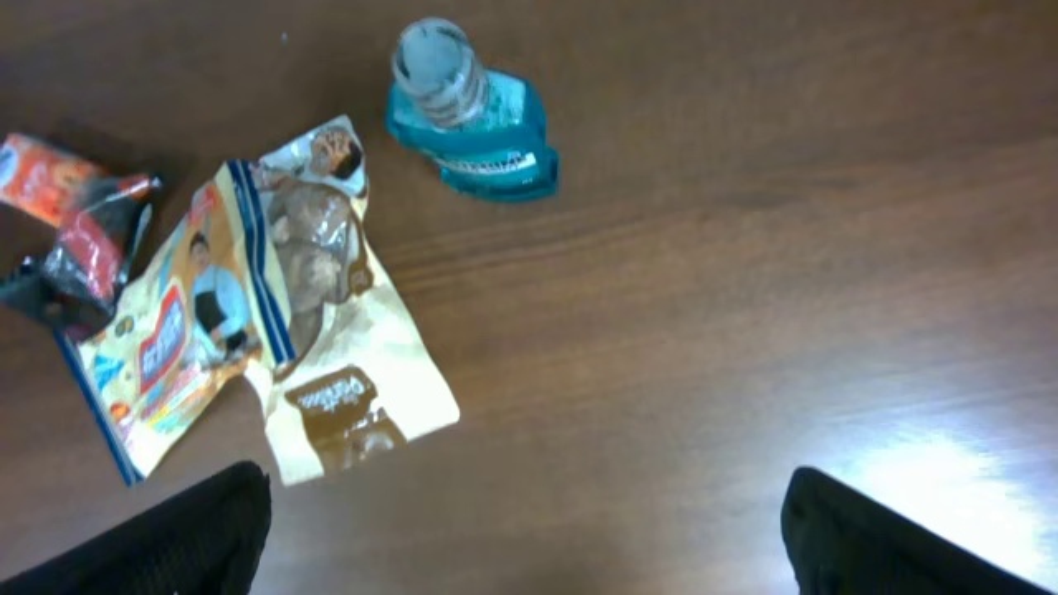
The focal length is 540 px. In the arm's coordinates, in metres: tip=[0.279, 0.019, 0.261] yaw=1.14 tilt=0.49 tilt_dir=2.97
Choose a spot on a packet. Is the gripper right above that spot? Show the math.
Packet: pixel (357, 397)
Where the gripper would land: (578, 365)
Offset right in the image ≈ -0.142 m
Offset up in the image ≈ -0.021 m
Image right, in the arm's axes = (cos(yaw), sin(yaw)) = (cos(1.14), sin(1.14)) = (0.418, 0.909)
Image up, in the arm's axes = (-sin(yaw), cos(yaw)) = (-0.909, 0.418)
Move = offset right × image right + offset up × image up = -0.142 × (0.418, 0.909) + (-0.021) × (-0.909, 0.418) = (-0.040, -0.138) m
New position = tip + move = (0.279, 0.019) + (-0.040, -0.138) = (0.239, -0.119) m
Distance to move = √((-0.040)² + (-0.138)²) = 0.144 m
Lined up (within 0.02 m)? 0.144 ≥ 0.02, so no
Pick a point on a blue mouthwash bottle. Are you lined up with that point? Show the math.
Blue mouthwash bottle: pixel (465, 113)
Where the gripper would land: (578, 365)
Offset right in the image ≈ -0.044 m
Offset up in the image ≈ 0.120 m
Image right, in the arm's axes = (cos(yaw), sin(yaw)) = (cos(1.14), sin(1.14)) = (0.418, 0.909)
Image up, in the arm's axes = (-sin(yaw), cos(yaw)) = (-0.909, 0.418)
Move = offset right × image right + offset up × image up = -0.044 × (0.418, 0.909) + 0.120 × (-0.909, 0.418) = (-0.127, 0.010) m
New position = tip + move = (0.279, 0.019) + (-0.127, 0.010) = (0.152, 0.029) m
Distance to move = √((-0.127)² + 0.010²) = 0.127 m
Lined up (within 0.02 m)? 0.127 ≥ 0.02, so no
